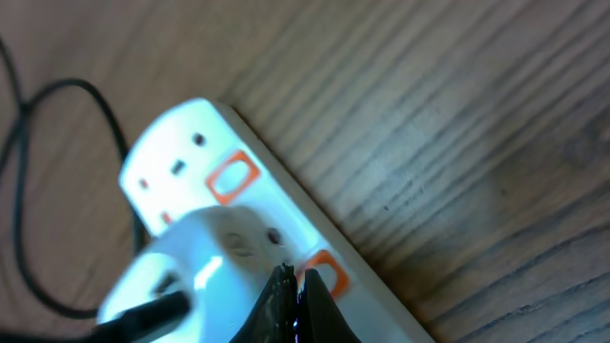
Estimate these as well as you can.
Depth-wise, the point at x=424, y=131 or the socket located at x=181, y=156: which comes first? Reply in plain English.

Closer: the point at x=424, y=131

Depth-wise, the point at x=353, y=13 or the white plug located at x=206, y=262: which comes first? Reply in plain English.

Closer: the white plug located at x=206, y=262

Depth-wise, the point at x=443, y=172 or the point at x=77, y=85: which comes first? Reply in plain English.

Closer: the point at x=443, y=172

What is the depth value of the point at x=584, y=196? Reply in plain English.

Somewhere near 9.6cm.

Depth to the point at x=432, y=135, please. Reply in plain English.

11.5cm from the camera.

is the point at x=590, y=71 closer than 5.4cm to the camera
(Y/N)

N.

